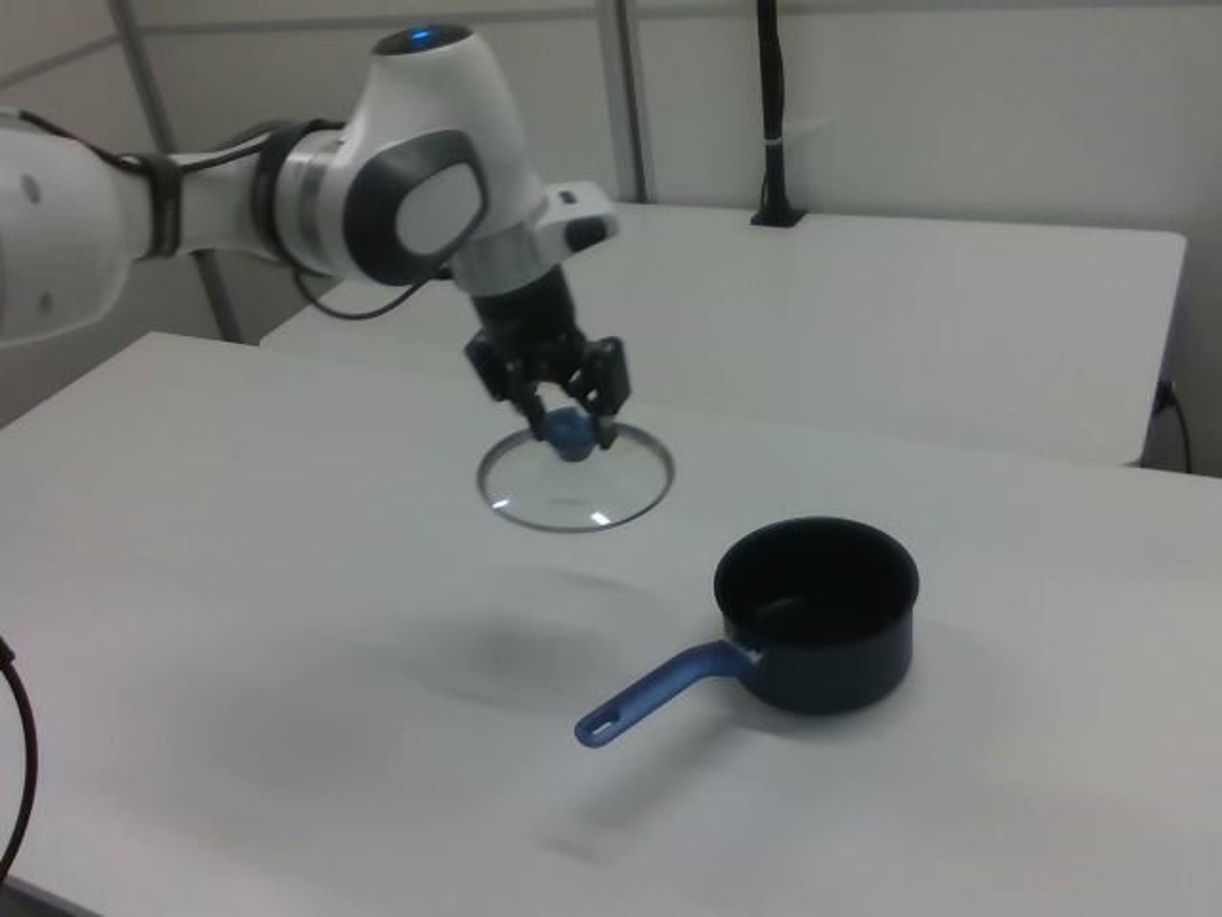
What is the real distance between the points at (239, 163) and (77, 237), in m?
0.22
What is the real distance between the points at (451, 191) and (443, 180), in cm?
1.0
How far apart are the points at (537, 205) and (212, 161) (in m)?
0.22
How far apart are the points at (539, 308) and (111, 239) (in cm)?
33.9
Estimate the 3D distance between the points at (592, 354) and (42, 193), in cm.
42.9
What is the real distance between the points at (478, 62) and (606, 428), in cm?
31.3
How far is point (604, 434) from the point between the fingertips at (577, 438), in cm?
4.0
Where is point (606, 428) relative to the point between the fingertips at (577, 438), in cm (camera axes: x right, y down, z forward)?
2.5, -0.7, -3.7
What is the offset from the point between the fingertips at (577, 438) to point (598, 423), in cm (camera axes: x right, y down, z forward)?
1.8, -1.2, -4.3
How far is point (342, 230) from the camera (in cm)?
72.2
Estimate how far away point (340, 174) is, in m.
0.72
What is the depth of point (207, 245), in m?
0.77
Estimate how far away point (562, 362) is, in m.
0.91
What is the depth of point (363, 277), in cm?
75.2
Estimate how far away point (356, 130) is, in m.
0.74
